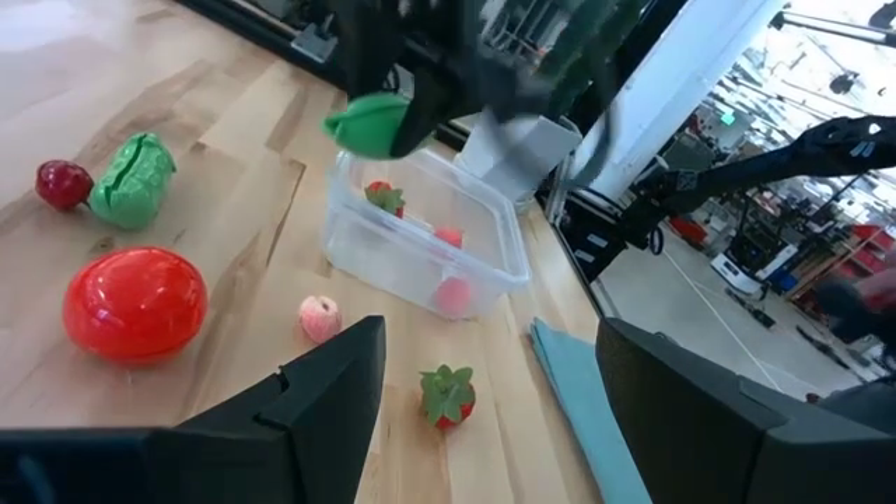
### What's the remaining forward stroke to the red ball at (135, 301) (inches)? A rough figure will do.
3 in

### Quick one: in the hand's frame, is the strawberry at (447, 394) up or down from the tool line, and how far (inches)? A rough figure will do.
down: 5 in

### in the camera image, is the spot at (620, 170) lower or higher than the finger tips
higher

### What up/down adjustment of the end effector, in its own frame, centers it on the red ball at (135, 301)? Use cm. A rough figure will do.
down: 3 cm

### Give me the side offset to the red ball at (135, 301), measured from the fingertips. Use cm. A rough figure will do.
left: 15 cm

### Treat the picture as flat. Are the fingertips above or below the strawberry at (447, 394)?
above

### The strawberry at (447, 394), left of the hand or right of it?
left

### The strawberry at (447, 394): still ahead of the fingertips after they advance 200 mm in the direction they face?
no

